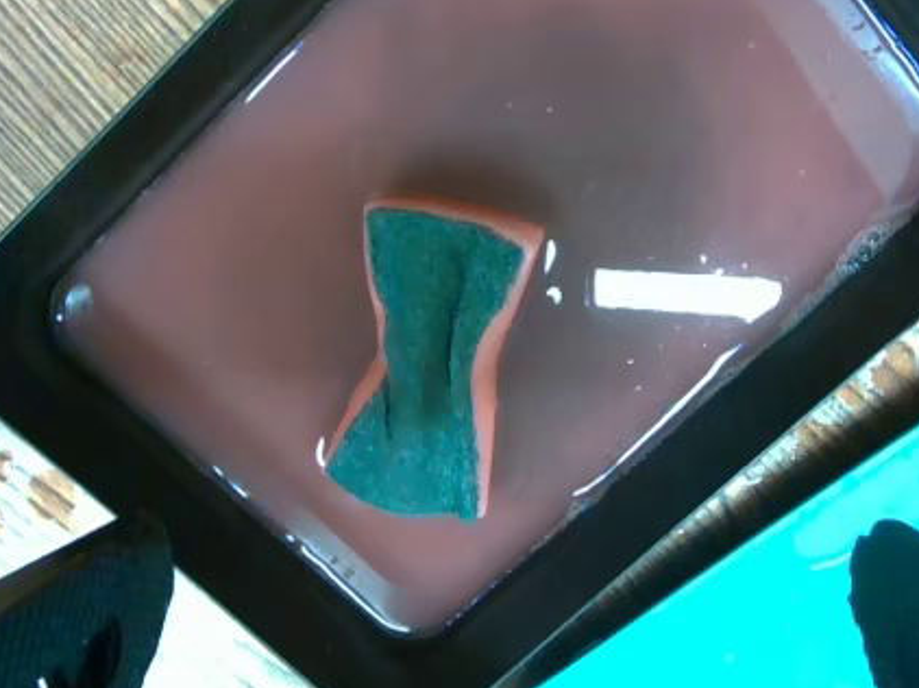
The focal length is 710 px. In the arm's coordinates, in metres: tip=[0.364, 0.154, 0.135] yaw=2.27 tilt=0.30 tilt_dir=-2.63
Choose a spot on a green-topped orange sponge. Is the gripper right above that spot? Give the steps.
Green-topped orange sponge: at (436, 362)
Where the gripper would land: (490, 354)
Offset right in the image ~ -0.016 m
Offset up in the image ~ -0.002 m
Image right, in the arm's axes = (cos(yaw), sin(yaw)) = (cos(2.27), sin(2.27)) = (-0.644, 0.765)
Image up, in the arm's axes = (-sin(yaw), cos(yaw)) = (-0.765, -0.644)
Move = offset right * image right + offset up * image up = -0.016 * (-0.644, 0.765) + (-0.002) * (-0.765, -0.644) = (0.012, -0.011) m
New position = tip + move = (0.364, 0.154) + (0.012, -0.011) = (0.376, 0.143) m
Length of the move = sqrt(0.012**2 + (-0.011)**2) = 0.016 m
Lined up (within 0.02 m)? 0.016 < 0.02, so yes
